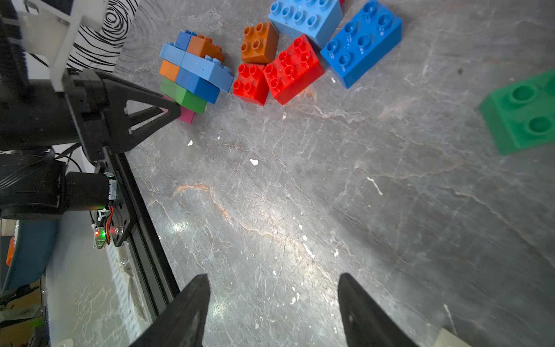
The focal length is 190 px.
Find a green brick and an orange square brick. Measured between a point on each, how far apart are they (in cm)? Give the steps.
Green brick: pixel (191, 101), depth ≈ 24.3 cm
Orange square brick: pixel (259, 47), depth ≈ 19.1 cm
Gap across the image ≈ 9.3 cm
Depth gap = 24.3 − 19.1 = 5.2 cm
Straight-line distance = √(gap across the image² + depth gap²) = √(9.3² + 5.2²) = 10.7 cm
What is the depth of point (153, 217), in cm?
30.0
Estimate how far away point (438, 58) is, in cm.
13.3
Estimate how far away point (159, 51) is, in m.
0.345
